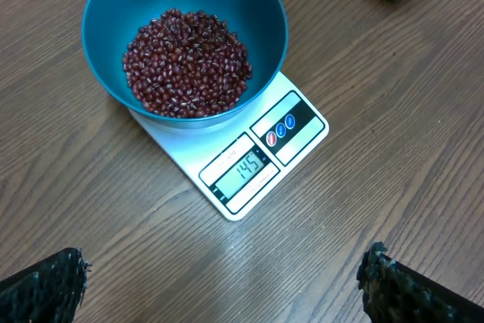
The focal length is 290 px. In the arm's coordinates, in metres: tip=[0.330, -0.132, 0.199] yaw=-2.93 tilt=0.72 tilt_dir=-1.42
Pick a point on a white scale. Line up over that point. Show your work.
White scale: at (237, 156)
Going straight down, the gripper lands at: (214, 249)
Offset right in the image ≈ 0.021 m
Offset up in the image ≈ 0.092 m
Image right, in the arm's axes = (cos(yaw), sin(yaw)) = (cos(-2.93), sin(-2.93)) = (-0.978, -0.210)
Image up, in the arm's axes = (-sin(yaw), cos(yaw)) = (0.210, -0.978)
Move = offset right × image right + offset up × image up = 0.021 × (-0.978, -0.210) + 0.092 × (0.210, -0.978) = (-0.001, -0.094) m
Goal = tip + move = (0.330, -0.132) + (-0.001, -0.094) = (0.329, -0.226) m
Distance to move = √((-0.001)² + (-0.094)²) = 0.094 m
Lined up before moving (within 0.02 m)? 0.094 ≥ 0.02, so no
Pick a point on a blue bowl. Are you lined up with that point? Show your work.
Blue bowl: at (115, 17)
Going straight down, the gripper lands at: (214, 249)
Offset right in the image ≈ -0.096 m
Offset up in the image ≈ 0.205 m
Image right, in the arm's axes = (cos(yaw), sin(yaw)) = (cos(-2.93), sin(-2.93)) = (-0.978, -0.210)
Image up, in the arm's axes = (-sin(yaw), cos(yaw)) = (0.210, -0.978)
Move = offset right × image right + offset up × image up = -0.096 × (-0.978, -0.210) + 0.205 × (0.210, -0.978) = (0.137, -0.180) m
Goal = tip + move = (0.330, -0.132) + (0.137, -0.180) = (0.467, -0.312) m
Distance to move = √(0.137² + (-0.180)²) = 0.226 m
Lined up (within 0.02 m)? 0.226 ≥ 0.02, so no
